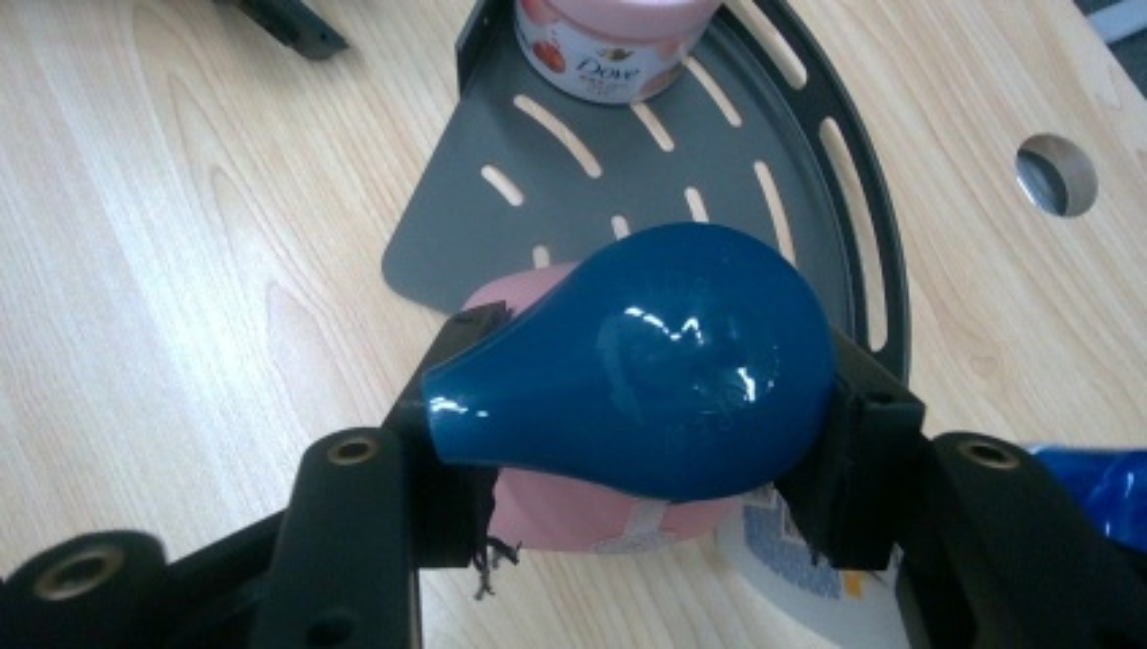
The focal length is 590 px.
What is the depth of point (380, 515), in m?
0.06
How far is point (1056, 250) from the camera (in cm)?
30.8
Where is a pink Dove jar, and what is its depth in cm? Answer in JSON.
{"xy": [610, 41], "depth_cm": 24.0}
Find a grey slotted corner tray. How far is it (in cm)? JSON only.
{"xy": [582, 150], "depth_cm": 28.2}
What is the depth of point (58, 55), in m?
0.26
